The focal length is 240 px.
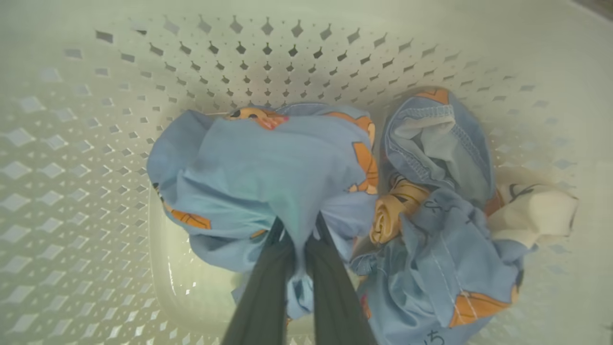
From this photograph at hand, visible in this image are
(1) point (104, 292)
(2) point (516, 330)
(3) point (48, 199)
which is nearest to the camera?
(3) point (48, 199)

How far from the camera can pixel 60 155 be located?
0.09 metres

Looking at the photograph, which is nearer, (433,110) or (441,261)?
(441,261)

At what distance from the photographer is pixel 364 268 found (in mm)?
163

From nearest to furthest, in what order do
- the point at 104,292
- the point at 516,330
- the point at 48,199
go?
1. the point at 48,199
2. the point at 104,292
3. the point at 516,330

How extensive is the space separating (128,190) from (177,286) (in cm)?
9.1

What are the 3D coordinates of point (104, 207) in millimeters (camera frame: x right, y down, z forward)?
(-101, 21, 115)

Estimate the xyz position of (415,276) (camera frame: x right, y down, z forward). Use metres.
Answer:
(0.052, 0.053, 0.112)

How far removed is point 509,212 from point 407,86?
0.08 m

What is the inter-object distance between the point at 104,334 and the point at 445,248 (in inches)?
7.07

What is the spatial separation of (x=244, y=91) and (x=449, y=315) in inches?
5.52

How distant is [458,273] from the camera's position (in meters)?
0.10

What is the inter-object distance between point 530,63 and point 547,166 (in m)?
0.07

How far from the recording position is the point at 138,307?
5.67 inches

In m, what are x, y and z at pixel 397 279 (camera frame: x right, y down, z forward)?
(0.054, 0.066, 0.136)

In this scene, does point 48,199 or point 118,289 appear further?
point 118,289

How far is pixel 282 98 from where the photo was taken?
0.418ft

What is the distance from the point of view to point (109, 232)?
121 mm

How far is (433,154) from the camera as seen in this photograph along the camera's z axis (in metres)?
0.14

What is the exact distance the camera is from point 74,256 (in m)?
0.10

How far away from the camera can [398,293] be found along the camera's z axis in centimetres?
13.4

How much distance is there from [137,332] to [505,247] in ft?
0.68
